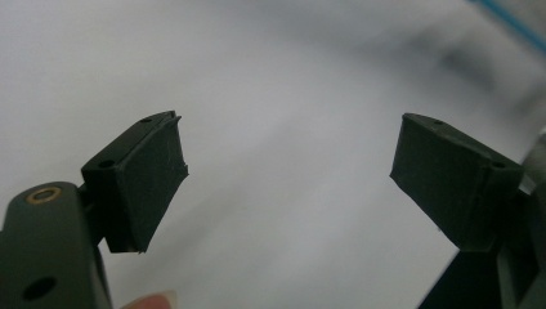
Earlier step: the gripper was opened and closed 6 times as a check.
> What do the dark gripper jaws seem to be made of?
They seem to be made of black plastic.
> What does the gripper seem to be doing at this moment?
Hovering open, holding nothing
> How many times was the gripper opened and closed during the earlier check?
6 times
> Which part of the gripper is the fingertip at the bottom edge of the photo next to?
The fingertip is next to the left jaw of the gripper.
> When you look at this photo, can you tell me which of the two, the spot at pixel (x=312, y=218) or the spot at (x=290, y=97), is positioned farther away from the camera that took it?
the spot at (x=290, y=97)
